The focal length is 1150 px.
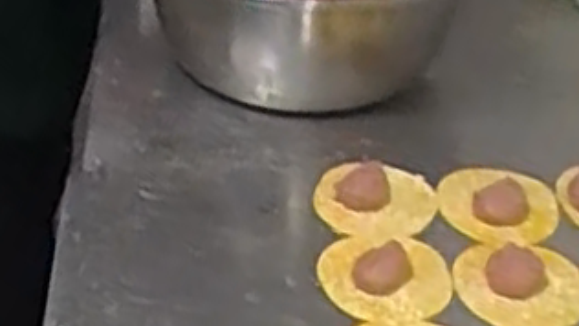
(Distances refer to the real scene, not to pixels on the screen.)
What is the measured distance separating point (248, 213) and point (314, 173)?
0.07 metres

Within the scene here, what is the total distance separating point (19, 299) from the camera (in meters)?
1.45

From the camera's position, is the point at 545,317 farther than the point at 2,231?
No

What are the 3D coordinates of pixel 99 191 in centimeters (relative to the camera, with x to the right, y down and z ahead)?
(-13.3, 2.0, 79.9)

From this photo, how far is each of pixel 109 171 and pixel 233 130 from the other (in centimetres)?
11.6

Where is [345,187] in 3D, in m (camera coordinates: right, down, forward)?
(0.038, 0.017, 0.786)

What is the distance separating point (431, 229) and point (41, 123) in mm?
676

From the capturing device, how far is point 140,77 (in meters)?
0.96

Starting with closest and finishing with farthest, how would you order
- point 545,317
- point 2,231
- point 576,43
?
point 545,317 → point 576,43 → point 2,231

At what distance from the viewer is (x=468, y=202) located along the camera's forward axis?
2.572 feet

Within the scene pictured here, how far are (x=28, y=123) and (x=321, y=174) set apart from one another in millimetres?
610

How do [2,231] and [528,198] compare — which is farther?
[2,231]

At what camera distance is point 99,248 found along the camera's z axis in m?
0.74

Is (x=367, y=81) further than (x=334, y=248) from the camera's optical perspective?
Yes

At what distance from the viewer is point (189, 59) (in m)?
0.92

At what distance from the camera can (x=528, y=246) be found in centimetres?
73.9

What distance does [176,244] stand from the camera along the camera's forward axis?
0.75 metres

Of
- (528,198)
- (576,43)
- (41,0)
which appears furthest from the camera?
(41,0)

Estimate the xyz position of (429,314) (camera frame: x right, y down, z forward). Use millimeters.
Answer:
(84, 91, 691)

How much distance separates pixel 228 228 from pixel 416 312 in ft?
0.48

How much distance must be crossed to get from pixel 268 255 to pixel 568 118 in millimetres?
455

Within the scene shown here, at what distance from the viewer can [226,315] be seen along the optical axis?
2.270ft

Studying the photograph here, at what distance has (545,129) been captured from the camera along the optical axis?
1130 mm
